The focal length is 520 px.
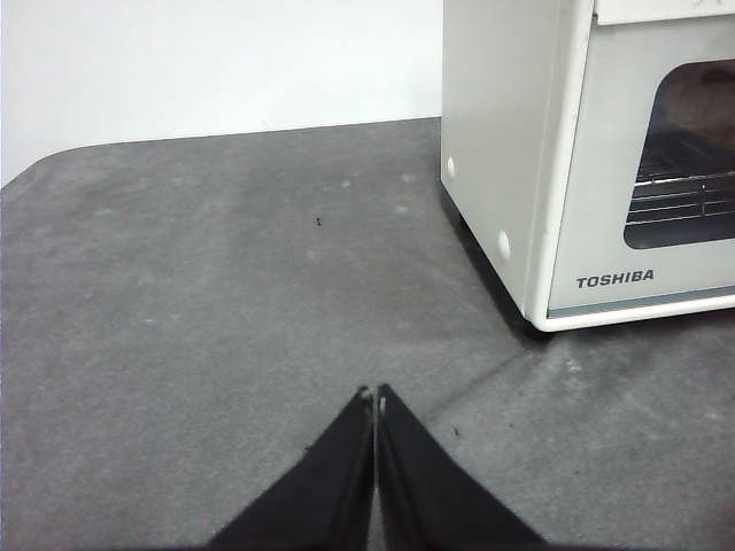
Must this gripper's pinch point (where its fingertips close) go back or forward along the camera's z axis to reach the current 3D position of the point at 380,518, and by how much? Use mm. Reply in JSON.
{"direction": "forward", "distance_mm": 97}

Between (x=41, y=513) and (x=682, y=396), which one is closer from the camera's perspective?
(x=41, y=513)

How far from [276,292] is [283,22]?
1.310 ft

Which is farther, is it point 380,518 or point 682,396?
point 682,396

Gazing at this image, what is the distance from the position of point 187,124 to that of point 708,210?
600 millimetres

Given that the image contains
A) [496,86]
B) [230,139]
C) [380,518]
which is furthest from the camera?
[230,139]

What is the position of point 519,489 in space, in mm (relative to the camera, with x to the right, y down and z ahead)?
(63, 94, 230)

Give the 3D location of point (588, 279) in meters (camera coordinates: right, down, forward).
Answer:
(0.108, 0.002, 0.267)

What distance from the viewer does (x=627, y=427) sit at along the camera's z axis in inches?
10.03

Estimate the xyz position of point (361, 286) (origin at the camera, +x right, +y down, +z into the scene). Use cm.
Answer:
(-1.1, 0.7, 37.1)

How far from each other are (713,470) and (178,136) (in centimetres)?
65.8

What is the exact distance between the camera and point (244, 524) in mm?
70

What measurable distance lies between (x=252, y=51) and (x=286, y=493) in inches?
25.51

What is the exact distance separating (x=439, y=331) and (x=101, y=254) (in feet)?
0.957

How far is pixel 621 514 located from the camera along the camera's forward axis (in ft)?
0.714

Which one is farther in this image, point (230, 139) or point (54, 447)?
point (230, 139)

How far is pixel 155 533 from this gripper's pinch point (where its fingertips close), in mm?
159

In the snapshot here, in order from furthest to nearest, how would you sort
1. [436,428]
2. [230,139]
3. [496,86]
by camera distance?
[230,139]
[496,86]
[436,428]

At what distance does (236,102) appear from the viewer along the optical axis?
26.10 inches

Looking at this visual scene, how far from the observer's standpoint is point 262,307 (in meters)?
0.356

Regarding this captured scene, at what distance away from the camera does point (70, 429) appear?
0.898 feet

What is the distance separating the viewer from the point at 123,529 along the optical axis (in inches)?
8.84

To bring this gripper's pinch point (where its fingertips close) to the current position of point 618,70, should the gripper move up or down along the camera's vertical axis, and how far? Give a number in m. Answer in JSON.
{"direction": "up", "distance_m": 0.112}

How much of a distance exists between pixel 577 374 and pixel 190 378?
217mm

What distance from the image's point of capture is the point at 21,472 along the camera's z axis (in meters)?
0.252

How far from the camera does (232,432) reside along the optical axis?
26.6cm

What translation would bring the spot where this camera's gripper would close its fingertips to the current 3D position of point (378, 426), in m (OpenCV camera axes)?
(-0.001, -0.001, -0.025)
